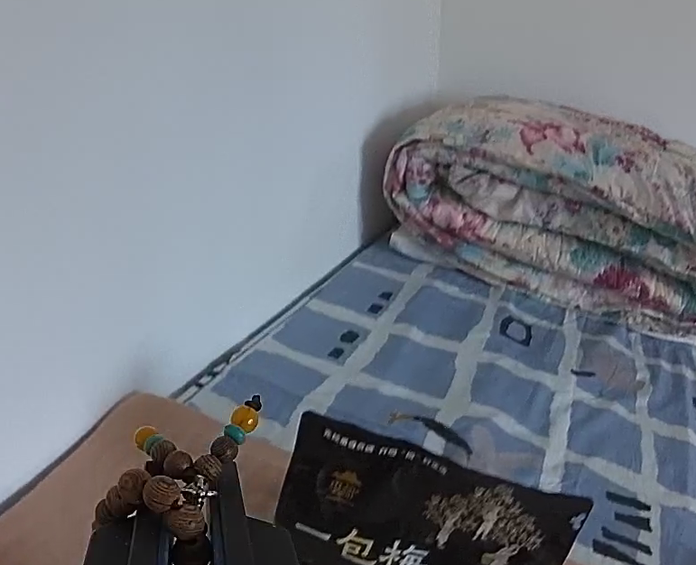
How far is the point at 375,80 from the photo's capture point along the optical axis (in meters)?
1.019

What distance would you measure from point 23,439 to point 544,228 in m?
0.900

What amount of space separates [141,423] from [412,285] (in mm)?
584

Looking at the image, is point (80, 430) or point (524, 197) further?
point (524, 197)

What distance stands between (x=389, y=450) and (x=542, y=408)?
1.330 ft

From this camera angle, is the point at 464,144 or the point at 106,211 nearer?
the point at 106,211

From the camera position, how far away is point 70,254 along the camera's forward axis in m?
0.460

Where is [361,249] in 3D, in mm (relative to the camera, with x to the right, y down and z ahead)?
(29, -68, 1157)

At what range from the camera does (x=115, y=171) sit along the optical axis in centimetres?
48.5

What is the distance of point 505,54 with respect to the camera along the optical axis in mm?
1327

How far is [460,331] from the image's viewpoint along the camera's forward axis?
0.871 metres

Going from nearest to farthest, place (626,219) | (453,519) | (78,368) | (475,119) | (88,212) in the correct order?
1. (453,519)
2. (88,212)
3. (78,368)
4. (626,219)
5. (475,119)

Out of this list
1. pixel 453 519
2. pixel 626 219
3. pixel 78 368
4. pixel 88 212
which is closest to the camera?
pixel 453 519

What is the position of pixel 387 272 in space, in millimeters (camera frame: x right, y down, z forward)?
(75, -20, 1046)

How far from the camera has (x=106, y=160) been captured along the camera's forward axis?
0.473 meters

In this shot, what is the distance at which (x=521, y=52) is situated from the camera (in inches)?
51.62

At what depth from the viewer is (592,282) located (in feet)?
3.195

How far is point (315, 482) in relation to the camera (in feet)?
1.339

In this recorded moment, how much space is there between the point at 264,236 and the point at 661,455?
25.41 inches

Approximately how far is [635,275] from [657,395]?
0.243 m

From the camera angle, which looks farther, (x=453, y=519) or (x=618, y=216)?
(x=618, y=216)

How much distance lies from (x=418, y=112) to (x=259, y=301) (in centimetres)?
72.8

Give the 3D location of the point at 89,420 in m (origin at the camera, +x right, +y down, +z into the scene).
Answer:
(-0.271, 0.147, 0.533)
